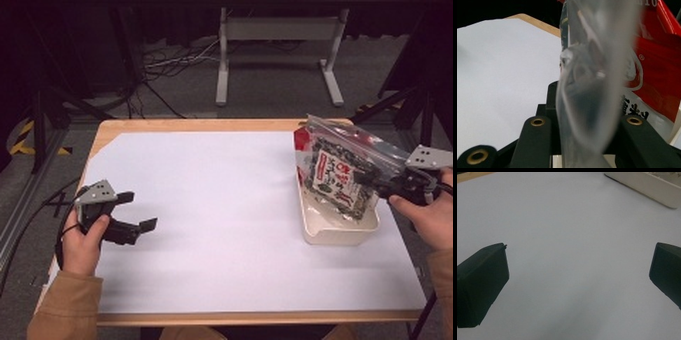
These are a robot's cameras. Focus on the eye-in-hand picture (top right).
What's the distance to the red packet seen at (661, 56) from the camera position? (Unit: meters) 0.132 m
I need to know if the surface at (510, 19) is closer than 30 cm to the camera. No
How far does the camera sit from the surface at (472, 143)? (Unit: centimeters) 27.1 cm
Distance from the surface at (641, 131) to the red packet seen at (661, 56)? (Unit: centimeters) 8.7 cm
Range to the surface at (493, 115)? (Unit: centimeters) 31.5 cm
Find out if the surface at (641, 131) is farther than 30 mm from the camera Yes
